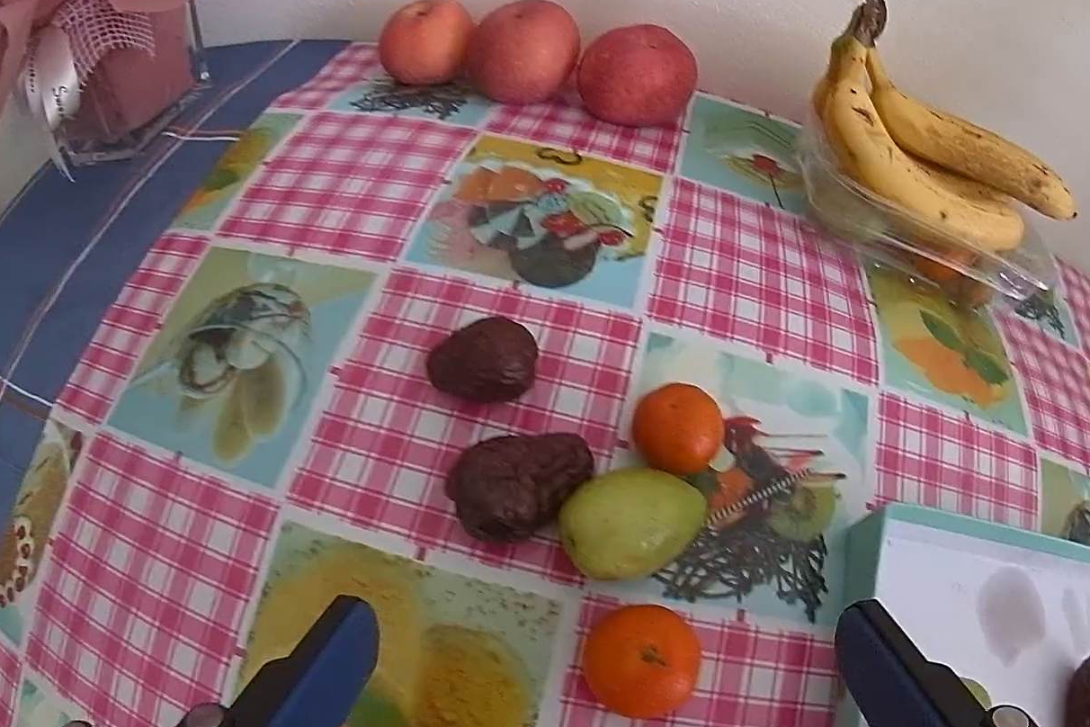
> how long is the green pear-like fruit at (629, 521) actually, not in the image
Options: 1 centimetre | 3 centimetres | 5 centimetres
5 centimetres
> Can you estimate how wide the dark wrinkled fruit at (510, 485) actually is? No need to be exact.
3 centimetres.
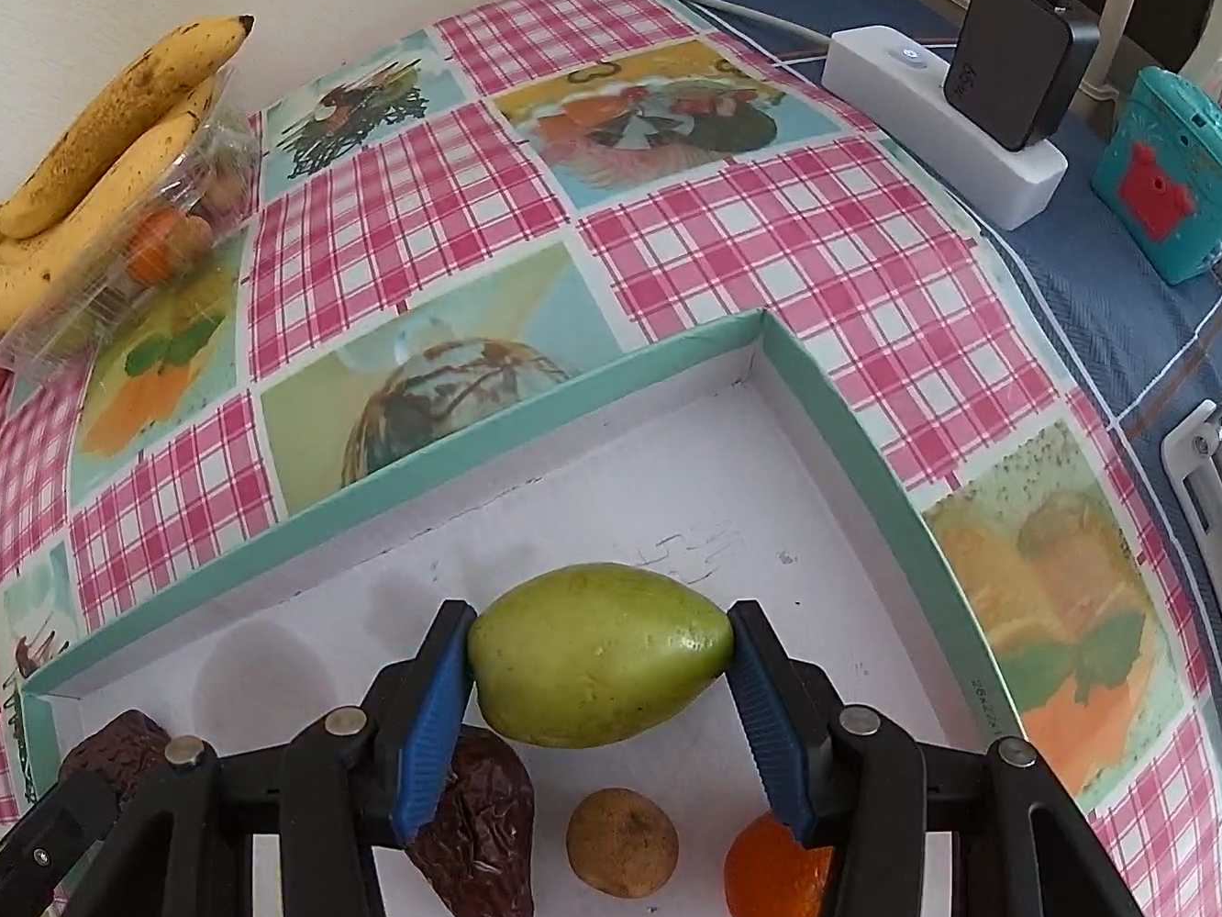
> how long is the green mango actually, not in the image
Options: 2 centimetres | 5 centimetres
5 centimetres
